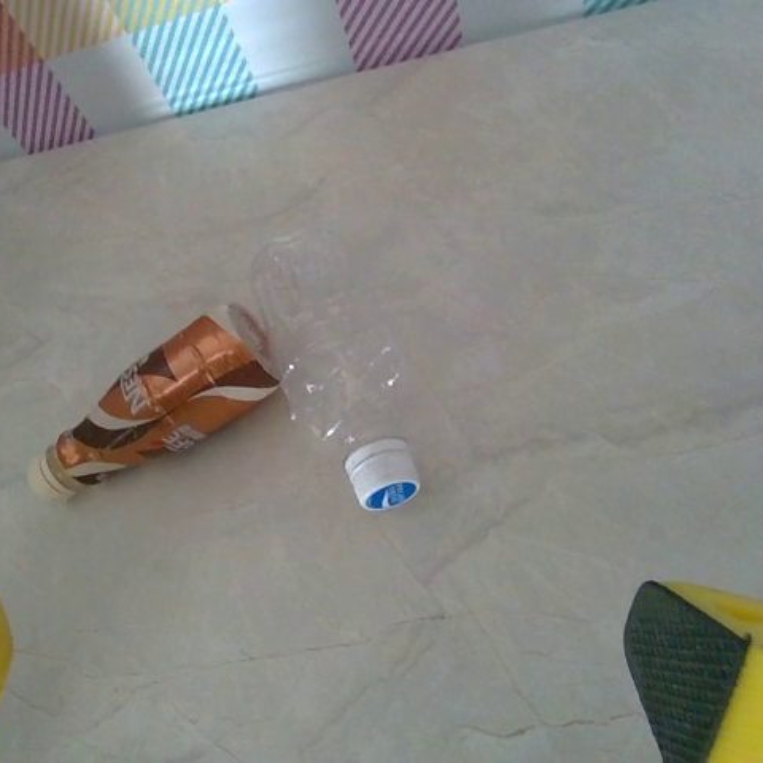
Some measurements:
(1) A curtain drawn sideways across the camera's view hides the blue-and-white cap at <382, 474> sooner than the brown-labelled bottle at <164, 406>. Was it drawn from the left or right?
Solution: right
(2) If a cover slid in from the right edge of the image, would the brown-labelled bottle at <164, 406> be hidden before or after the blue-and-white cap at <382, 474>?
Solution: after
